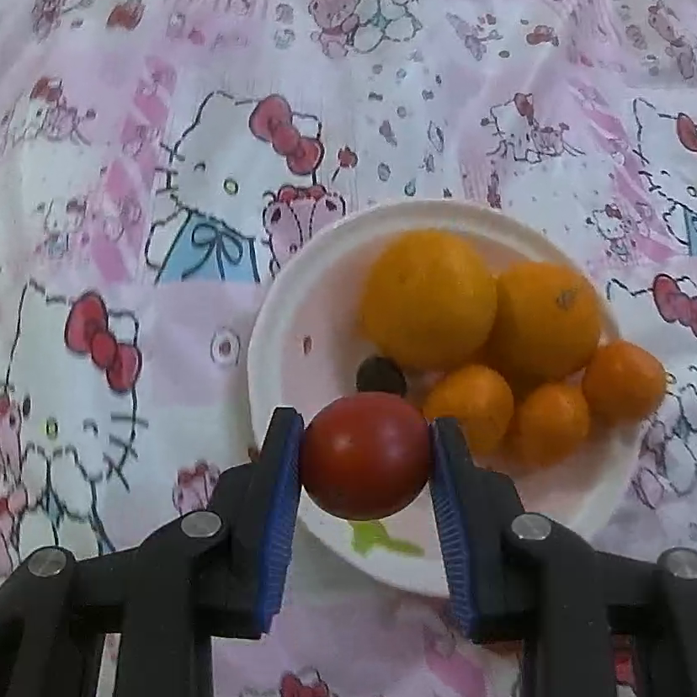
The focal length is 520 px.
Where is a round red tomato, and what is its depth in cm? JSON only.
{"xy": [365, 454], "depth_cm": 10.5}
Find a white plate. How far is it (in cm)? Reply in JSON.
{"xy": [277, 338], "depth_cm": 23.1}
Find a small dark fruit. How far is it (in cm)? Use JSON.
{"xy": [382, 378], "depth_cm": 23.6}
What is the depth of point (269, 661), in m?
0.183
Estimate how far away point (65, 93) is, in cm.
26.6
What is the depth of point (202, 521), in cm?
7.9
